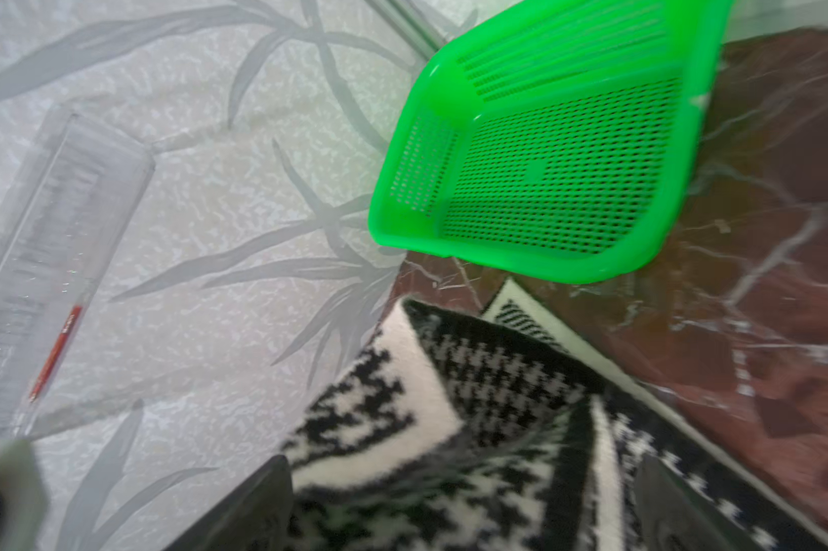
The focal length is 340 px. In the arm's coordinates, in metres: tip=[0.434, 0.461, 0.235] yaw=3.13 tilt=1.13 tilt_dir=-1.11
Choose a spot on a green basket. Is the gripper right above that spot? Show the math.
Green basket: at (554, 170)
Spot straight below the gripper: (680, 467)
Error right in the image ≈ -0.053 m
Error up in the image ≈ 0.272 m
Image right, in the arm's axes = (cos(yaw), sin(yaw)) = (cos(3.13), sin(3.13)) = (-1.000, 0.012)
Image up, in the arm's axes = (-sin(yaw), cos(yaw)) = (-0.012, -1.000)
Move = error right · image right + error up · image up = -0.053 · (-1.000, 0.012) + 0.272 · (-0.012, -1.000) = (0.050, -0.273) m
Target = tip + move = (0.434, 0.461) + (0.050, -0.273) = (0.484, 0.188) m
Distance to move = √(0.050² + (-0.273)²) = 0.278 m
Lined up (within 0.02 m)? 0.278 ≥ 0.02, so no
